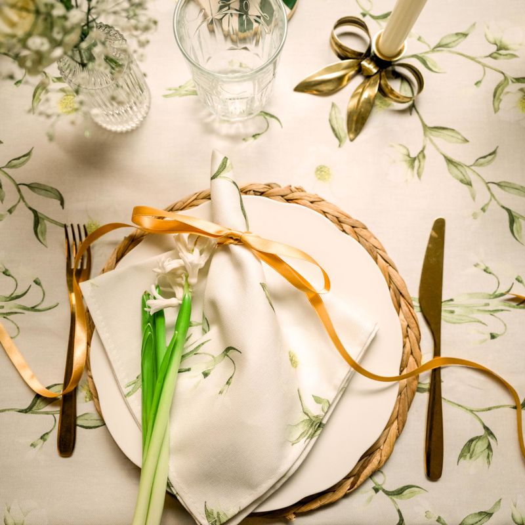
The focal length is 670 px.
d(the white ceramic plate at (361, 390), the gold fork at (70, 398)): 263 millimetres
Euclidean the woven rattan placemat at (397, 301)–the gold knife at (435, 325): 46 millimetres
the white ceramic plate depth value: 585 millimetres
